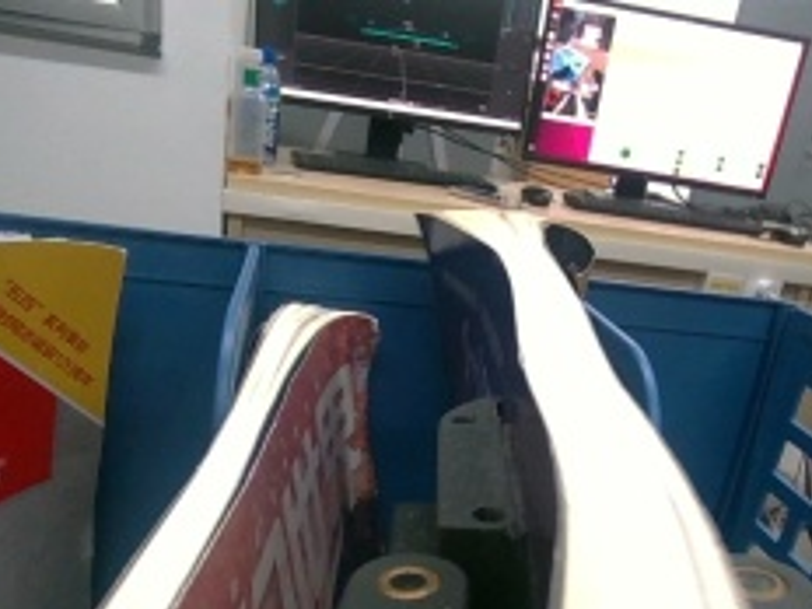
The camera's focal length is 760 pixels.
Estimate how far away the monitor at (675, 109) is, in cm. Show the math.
Physical size ≈ 60.1 cm
Edges: (538, 84), (782, 130)
Apparent size = √((782 - 538)² + (130 - 84)²) = 248 px
Depth = focal length · physical size / apparent size = 760 · 60.1 / 248 = 184.2 cm
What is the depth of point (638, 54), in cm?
169.3
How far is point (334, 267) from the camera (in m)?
0.207
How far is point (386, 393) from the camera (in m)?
0.224
